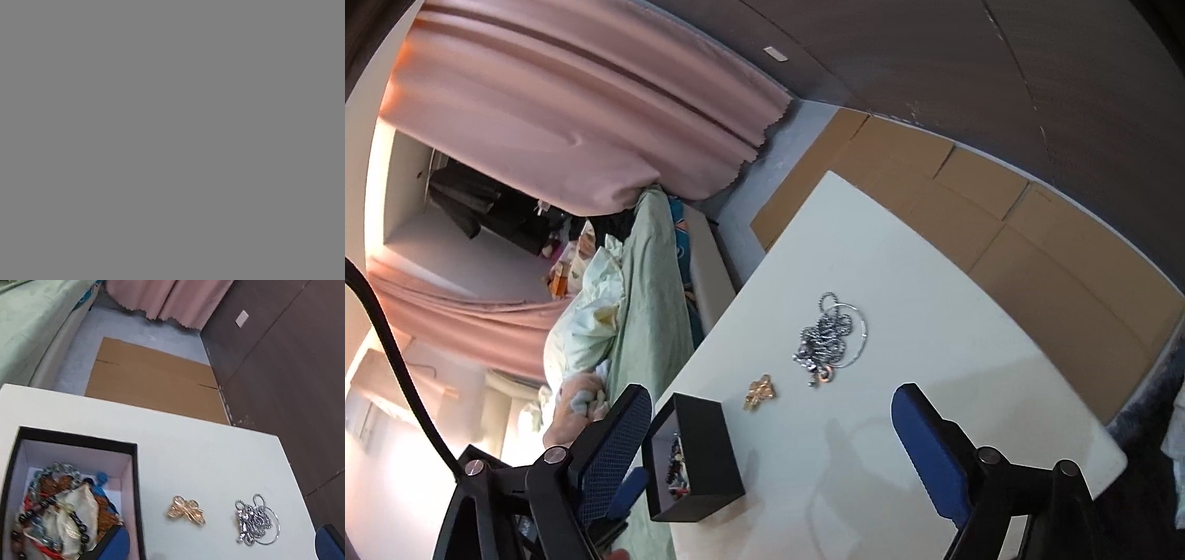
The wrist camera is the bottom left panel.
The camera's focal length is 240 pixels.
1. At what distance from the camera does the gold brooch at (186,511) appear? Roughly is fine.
23 centimetres.
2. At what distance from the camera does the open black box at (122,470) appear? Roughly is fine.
21 centimetres.
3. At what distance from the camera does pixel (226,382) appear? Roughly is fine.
123 centimetres.
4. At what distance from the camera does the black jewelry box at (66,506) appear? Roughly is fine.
16 centimetres.
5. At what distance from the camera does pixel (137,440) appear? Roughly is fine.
27 centimetres.
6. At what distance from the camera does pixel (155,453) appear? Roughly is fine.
27 centimetres.
